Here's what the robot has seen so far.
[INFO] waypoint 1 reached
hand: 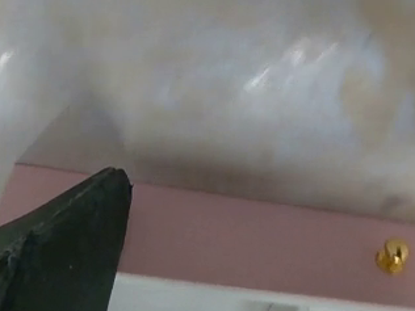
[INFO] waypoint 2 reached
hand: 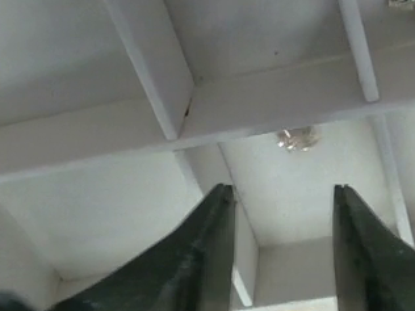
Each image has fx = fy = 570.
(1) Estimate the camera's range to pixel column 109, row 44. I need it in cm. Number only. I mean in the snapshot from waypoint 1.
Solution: 13.8
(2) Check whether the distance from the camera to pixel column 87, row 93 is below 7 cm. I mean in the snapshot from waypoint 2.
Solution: No.
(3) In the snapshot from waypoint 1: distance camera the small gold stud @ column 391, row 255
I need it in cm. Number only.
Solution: 16.7
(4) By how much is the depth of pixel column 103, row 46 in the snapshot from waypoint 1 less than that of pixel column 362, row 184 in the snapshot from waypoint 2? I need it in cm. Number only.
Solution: 5.2
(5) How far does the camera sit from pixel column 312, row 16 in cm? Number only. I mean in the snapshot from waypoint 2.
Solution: 14.5
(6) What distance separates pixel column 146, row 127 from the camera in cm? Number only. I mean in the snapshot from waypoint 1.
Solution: 15.6
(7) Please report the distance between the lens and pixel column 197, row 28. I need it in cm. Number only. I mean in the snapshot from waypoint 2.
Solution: 15.0
